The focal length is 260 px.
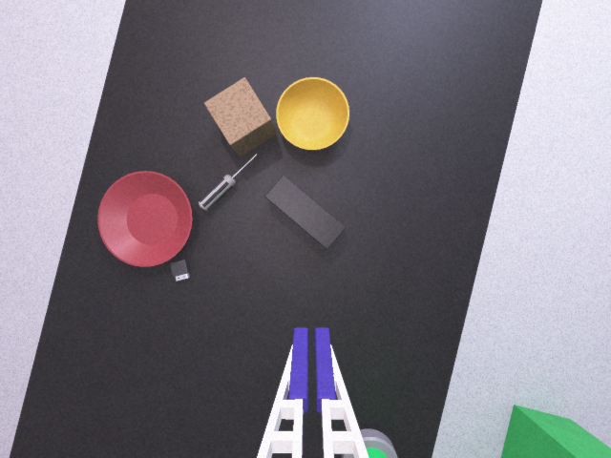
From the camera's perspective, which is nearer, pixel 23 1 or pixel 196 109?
pixel 196 109

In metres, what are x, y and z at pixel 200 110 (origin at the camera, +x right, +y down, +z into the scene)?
(-0.180, -0.205, 0.446)

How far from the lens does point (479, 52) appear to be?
0.435 meters

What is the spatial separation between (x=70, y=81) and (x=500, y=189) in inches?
71.92

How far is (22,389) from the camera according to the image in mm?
1071

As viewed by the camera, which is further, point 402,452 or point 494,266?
point 494,266

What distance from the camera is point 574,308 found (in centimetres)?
102.0

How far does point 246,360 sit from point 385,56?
56.6 centimetres

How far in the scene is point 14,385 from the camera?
107.2cm

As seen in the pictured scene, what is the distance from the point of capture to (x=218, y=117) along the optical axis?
38.4cm

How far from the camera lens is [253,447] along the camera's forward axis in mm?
436

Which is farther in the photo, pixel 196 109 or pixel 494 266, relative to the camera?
pixel 494 266

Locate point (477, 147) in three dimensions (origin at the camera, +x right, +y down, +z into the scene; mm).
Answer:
(289, -137, 433)

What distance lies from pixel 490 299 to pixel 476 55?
3.072 feet

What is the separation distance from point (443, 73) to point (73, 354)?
2.601ft

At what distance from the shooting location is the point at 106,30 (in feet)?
3.552

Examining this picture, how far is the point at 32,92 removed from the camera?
1.087 metres
